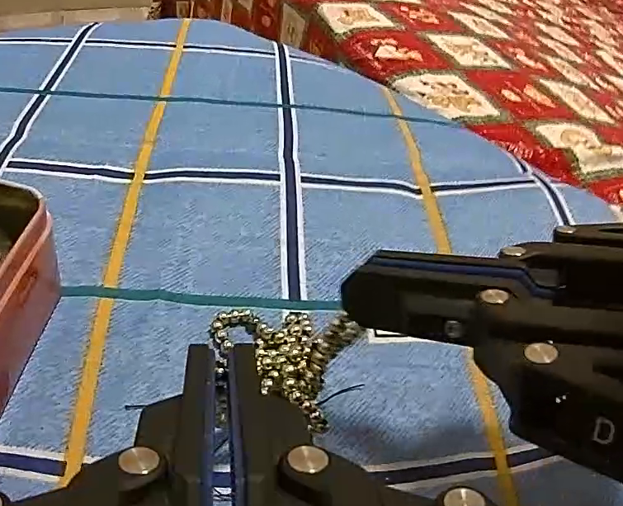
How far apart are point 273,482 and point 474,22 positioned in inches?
26.92

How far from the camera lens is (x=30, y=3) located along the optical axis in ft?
5.63

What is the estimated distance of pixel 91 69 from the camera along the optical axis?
0.31 m

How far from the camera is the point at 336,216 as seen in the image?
10.12 inches

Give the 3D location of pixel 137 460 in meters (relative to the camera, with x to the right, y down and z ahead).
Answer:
(-0.028, 0.035, 0.076)

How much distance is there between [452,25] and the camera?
57.7 centimetres

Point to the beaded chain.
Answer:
(297,361)

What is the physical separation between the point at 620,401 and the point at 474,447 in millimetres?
123

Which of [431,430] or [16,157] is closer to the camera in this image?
[431,430]

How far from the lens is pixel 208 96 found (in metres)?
0.31

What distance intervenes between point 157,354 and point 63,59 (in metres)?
0.25

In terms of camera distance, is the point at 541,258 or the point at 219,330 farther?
the point at 219,330

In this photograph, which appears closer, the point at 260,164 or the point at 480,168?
the point at 260,164

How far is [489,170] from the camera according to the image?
0.30 meters

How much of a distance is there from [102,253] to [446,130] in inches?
9.48

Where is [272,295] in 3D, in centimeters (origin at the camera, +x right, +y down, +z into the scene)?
(-1.6, 1.8, 21.7)

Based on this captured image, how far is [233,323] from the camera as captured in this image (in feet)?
0.66

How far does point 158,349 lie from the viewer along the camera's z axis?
0.18 m
